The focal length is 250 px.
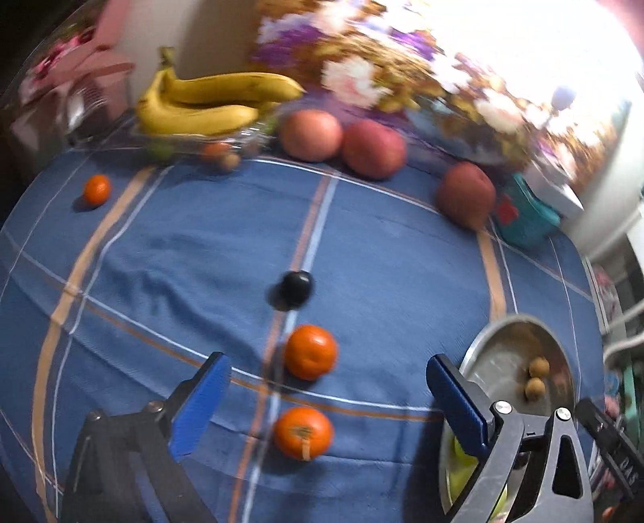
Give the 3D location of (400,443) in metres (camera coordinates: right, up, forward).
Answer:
(0.056, -0.122, 0.152)

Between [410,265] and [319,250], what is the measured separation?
87 mm

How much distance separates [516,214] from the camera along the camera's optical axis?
258 mm

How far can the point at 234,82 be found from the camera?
0.19 metres

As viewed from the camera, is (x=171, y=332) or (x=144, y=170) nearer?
(x=171, y=332)

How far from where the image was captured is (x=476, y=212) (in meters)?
0.24

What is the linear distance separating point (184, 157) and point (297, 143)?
143mm

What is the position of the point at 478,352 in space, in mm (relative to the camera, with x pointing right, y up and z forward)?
(122, -56, 165)

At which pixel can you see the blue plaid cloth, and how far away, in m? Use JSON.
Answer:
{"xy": [403, 258], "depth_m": 0.229}

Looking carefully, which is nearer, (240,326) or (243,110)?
(240,326)

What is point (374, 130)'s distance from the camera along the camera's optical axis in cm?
24.0

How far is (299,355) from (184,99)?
1.030 ft

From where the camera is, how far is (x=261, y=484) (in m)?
0.12

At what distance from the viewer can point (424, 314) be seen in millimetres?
205

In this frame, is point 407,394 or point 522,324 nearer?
point 407,394

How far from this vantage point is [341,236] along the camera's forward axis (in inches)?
8.93

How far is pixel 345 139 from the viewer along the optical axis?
25.4cm

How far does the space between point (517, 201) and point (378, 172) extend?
8.03 inches
